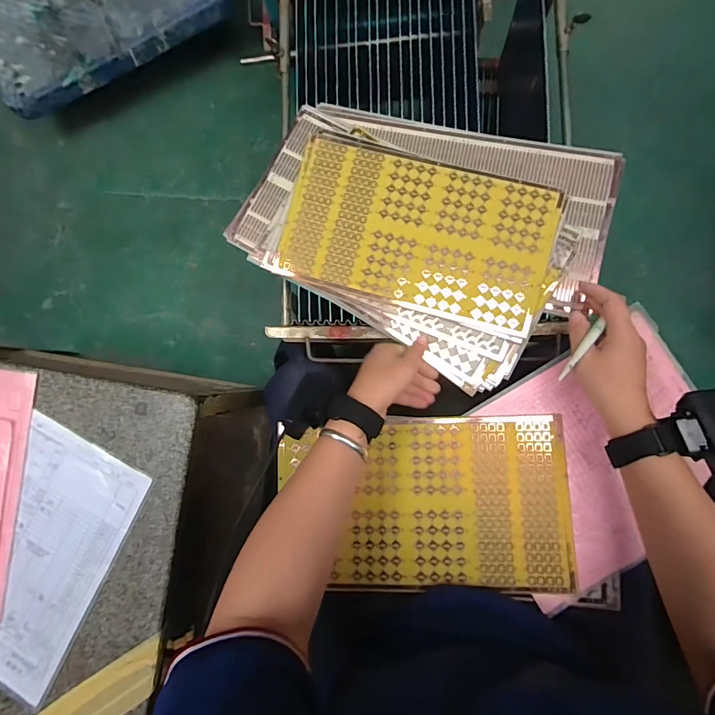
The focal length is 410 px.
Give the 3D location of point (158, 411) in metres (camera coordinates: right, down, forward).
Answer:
(-0.233, 0.063, 0.481)

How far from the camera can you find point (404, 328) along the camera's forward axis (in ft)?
1.637

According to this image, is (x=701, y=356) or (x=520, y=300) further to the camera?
(x=701, y=356)

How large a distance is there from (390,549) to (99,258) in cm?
103.8

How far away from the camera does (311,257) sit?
0.509 metres

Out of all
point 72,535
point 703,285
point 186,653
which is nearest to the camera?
point 186,653

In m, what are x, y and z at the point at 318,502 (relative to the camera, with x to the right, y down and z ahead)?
(-0.034, 0.124, 0.352)

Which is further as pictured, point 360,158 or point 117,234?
point 117,234

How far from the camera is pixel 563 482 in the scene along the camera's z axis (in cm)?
44.6

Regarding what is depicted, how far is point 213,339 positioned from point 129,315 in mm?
230

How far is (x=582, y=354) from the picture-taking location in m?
0.397

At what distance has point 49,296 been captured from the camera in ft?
3.453

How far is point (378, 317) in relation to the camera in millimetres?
504

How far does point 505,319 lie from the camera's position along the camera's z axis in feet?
1.597

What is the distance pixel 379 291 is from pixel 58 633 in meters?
0.550

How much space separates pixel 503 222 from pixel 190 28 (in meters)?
0.884

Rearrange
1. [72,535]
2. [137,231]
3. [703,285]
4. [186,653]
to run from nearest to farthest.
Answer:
[186,653]
[72,535]
[703,285]
[137,231]

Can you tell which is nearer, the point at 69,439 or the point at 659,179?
the point at 69,439

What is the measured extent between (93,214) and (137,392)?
33.52 inches

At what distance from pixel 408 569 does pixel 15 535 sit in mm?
463

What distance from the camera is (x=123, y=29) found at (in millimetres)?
906

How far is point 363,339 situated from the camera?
0.527 meters

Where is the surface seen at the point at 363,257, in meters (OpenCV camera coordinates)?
(0.007, -0.123, 0.505)
